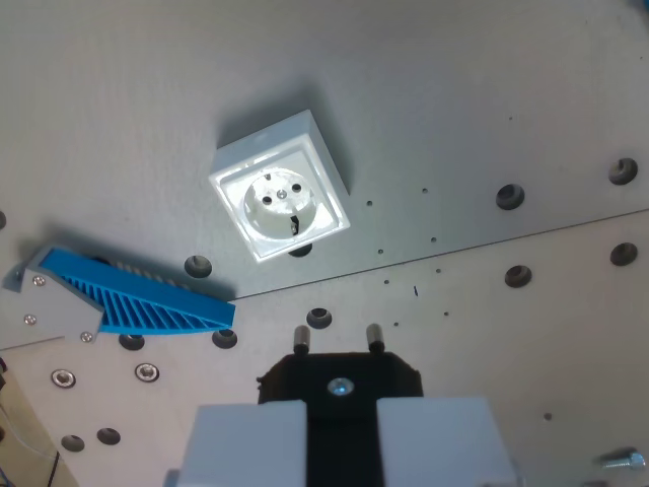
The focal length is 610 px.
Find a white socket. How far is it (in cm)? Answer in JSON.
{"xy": [276, 180], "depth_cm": 33.3}
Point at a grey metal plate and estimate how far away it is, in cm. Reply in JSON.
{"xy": [458, 98], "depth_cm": 35.0}
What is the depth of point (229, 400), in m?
0.459
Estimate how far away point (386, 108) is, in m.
0.352
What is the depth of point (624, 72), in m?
0.346
